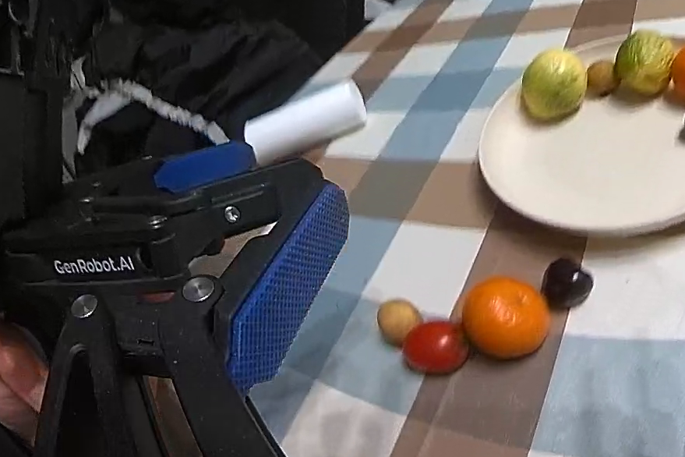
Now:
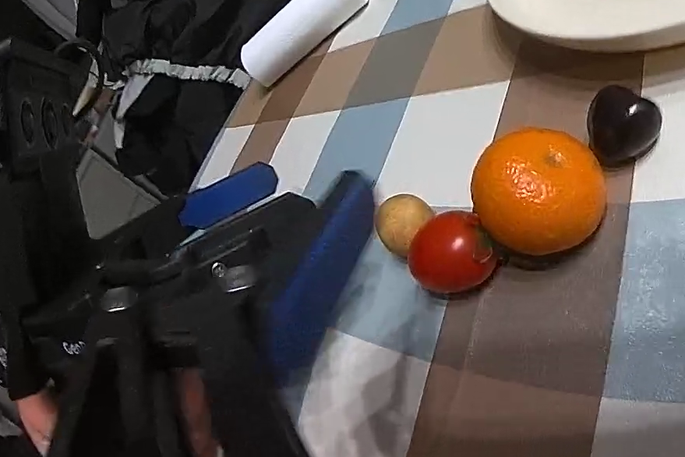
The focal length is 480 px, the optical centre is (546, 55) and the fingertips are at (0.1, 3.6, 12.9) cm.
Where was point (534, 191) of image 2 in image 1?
[508, 318]
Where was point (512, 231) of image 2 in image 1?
[487, 340]
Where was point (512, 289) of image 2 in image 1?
[474, 375]
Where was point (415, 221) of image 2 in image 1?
[410, 321]
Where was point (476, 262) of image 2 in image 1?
[455, 356]
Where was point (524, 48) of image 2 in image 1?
[500, 209]
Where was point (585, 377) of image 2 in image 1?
[519, 437]
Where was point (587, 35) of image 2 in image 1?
[550, 218]
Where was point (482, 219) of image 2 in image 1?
[467, 329]
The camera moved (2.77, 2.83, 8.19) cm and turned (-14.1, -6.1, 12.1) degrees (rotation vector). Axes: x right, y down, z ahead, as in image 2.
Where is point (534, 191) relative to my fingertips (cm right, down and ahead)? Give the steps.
In image 1: (508, 318)
Lens distortion: large, but it has little effect on this depth
Without the rotation = (508, 318) rotated by (14.1, 6.1, -12.1) degrees = (599, 178)
Shift in x = 599 - 534 = 65 px
Pixels from centre = 599 - 546 = 53 px
Depth = (focal length · move right - pixels from centre · move ahead) / shift = (480 · 2.77 - 53 · 8.19) / 65 = (1329.6 - 434.07) / 65 = 895.53 / 65 = 13.8 cm
Right of the camera = (x - centre x) · depth / focal length = (534 - 546) · 13.8 / 480 = -0.3 cm
Down from the camera = (y - centre y) · depth / focal length = (191 - 55) · 13.8 / 480 = 3.9 cm
Offset = (right, down, depth) - fingertips = (-0.3, 3.9, 13.8) - (0.1, 3.6, 12.9) = (-0.4, 0.3, 0.9) cm
Between the fingers? maybe
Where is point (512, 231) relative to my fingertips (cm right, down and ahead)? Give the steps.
In image 1: (487, 340)
Lens distortion: large, but it has little effect on this depth
Without the rotation = (487, 340) rotated by (14.1, 6.1, -12.1) degrees = (585, 199)
Shift in x = 585 - 512 = 73 px
Pixels from centre = 585 - 546 = 39 px
Depth = (focal length · move right - pixels from centre · move ahead) / shift = (480 · 2.77 - 39 · 8.19) / 73 = (1329.6 - 319.41) / 73 = 1010.19 / 73 = 13.8 cm
Right of the camera ≈ -1.0 cm
Down from the camera ≈ 5.3 cm
Offset = (right, down, depth) - fingertips = (-1.0, 5.3, 13.8) - (0.1, 3.6, 12.9) = (-1.1, 1.7, 0.9) cm
Between the fingers? no
